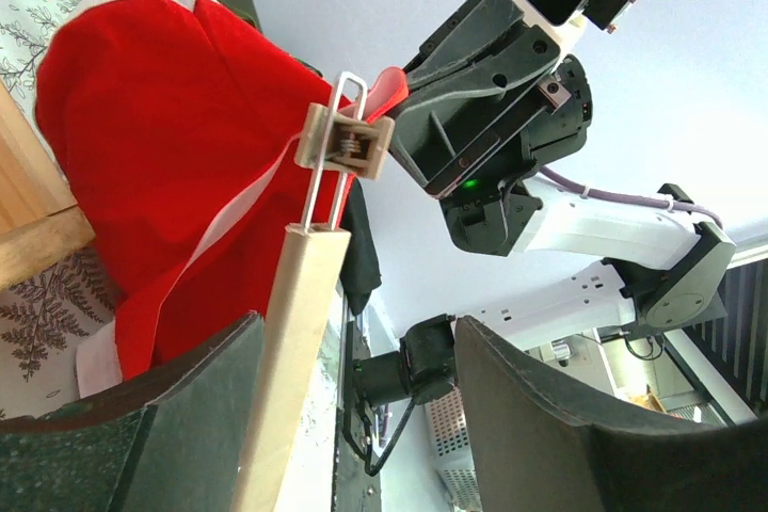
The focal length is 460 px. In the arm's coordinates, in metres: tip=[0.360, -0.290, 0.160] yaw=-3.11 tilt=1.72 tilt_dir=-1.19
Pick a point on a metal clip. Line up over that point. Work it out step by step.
Metal clip: pixel (342, 144)
Spot straight below the gripper: (4, 443)
Offset right in the picture ≈ -0.045 m, ignoring height (the point only appears right of the landing spot because of the viewpoint)
Offset up in the picture ≈ 0.044 m
Picture right, in the arm's axes = (cos(yaw), sin(yaw)) = (cos(-3.11), sin(-3.11)) = (-1.000, -0.032)
Picture up, in the arm's axes = (-sin(yaw), cos(yaw)) = (0.032, -1.000)
Move = offset right * picture right + offset up * picture up = -0.045 * (-1.000, -0.032) + 0.044 * (0.032, -1.000) = (0.046, -0.043) m
New position = tip + move = (0.360, -0.290) + (0.046, -0.043) = (0.406, -0.333) m
Length of the move = sqrt(0.046^2 + (-0.043)^2) = 0.063 m
Lined up already (within 0.02 m)? 0.063 >= 0.02, so no
